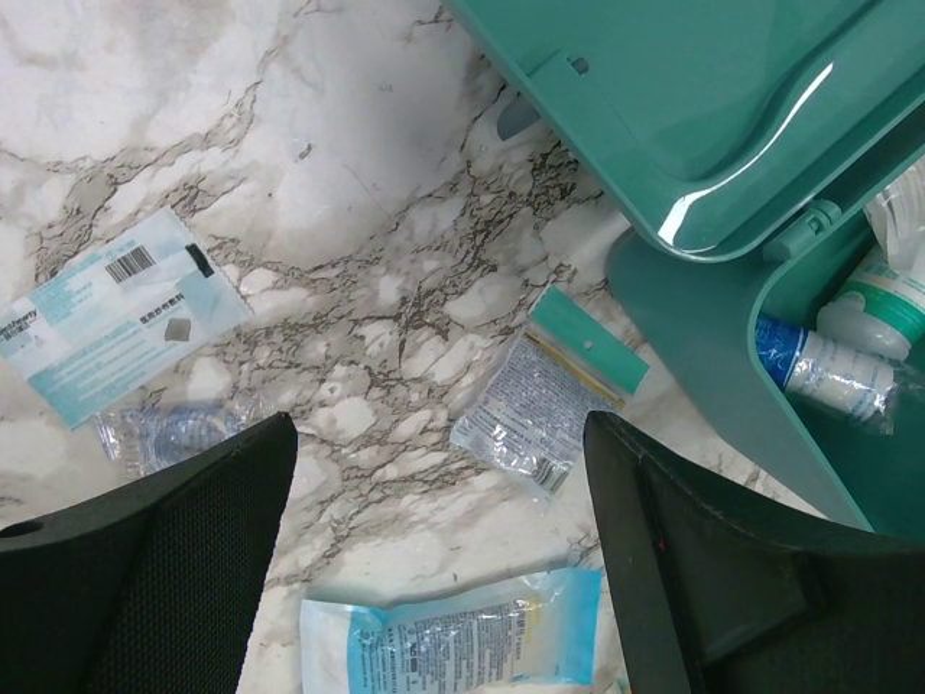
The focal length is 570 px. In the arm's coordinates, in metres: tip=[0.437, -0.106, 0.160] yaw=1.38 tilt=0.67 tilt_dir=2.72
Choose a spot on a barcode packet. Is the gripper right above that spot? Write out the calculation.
Barcode packet: pixel (567, 369)
Going straight down, the gripper lands at: (401, 328)
Gap right in the image ≈ 0.086 m
Gap up in the image ≈ -0.023 m
Image right, in the arm's axes = (cos(yaw), sin(yaw)) = (cos(1.38), sin(1.38)) = (0.190, 0.982)
Image up, in the arm's axes = (-sin(yaw), cos(yaw)) = (-0.982, 0.190)
Move = gap right * image right + gap up * image up = 0.086 * (0.190, 0.982) + (-0.023) * (-0.982, 0.190) = (0.039, 0.080) m
Target = tip + move = (0.437, -0.106) + (0.039, 0.080) = (0.476, -0.026) m
Length of the move = sqrt(0.039^2 + 0.080^2) = 0.089 m
Lined up (within 0.02 m)? 0.089 >= 0.02, so no
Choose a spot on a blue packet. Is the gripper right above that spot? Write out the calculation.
Blue packet: pixel (528, 628)
Going straight down, the gripper lands at: (401, 328)
Gap right in the image ≈ 0.067 m
Gap up in the image ≈ -0.175 m
Image right, in the arm's axes = (cos(yaw), sin(yaw)) = (cos(1.38), sin(1.38)) = (0.190, 0.982)
Image up, in the arm's axes = (-sin(yaw), cos(yaw)) = (-0.982, 0.190)
Move = gap right * image right + gap up * image up = 0.067 * (0.190, 0.982) + (-0.175) * (-0.982, 0.190) = (0.185, 0.033) m
Target = tip + move = (0.437, -0.106) + (0.185, 0.033) = (0.622, -0.073) m
Length of the move = sqrt(0.185^2 + 0.033^2) = 0.188 m
Lined up (within 0.02 m)? 0.188 >= 0.02, so no
